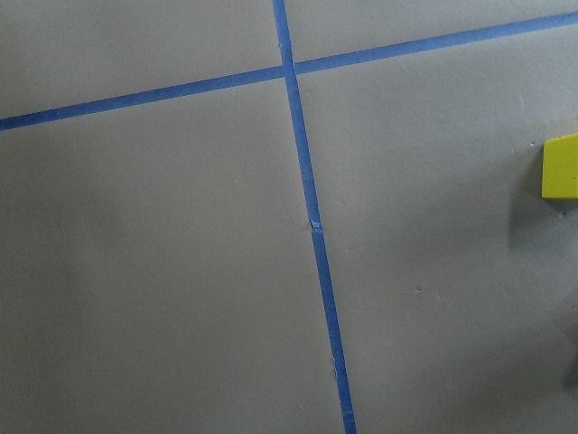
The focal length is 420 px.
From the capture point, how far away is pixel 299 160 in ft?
1.16

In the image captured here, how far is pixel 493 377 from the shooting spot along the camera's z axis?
0.36 metres

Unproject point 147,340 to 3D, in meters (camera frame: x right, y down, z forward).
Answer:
(-0.124, 0.105, 0.366)

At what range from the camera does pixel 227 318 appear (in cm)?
36.3

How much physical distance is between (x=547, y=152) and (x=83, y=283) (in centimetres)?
40.6

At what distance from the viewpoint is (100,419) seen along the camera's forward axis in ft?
1.22

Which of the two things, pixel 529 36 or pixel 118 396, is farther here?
pixel 118 396

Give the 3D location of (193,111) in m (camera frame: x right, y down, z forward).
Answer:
(-0.081, -0.091, 0.356)

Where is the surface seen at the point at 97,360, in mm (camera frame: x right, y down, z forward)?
(-168, 124, 369)

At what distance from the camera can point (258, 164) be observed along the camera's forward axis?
35.6cm

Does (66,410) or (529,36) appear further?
(66,410)

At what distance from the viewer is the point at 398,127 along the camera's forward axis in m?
0.35

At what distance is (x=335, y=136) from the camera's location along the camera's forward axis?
0.35 m

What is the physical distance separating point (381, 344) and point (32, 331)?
0.31 m

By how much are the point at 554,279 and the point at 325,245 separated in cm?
19.4

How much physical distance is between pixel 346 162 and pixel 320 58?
8.9 centimetres

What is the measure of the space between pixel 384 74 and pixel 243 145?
0.13 meters

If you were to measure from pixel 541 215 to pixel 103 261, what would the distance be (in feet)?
1.23

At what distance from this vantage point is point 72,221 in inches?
14.31

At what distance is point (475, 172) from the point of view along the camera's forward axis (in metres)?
0.35
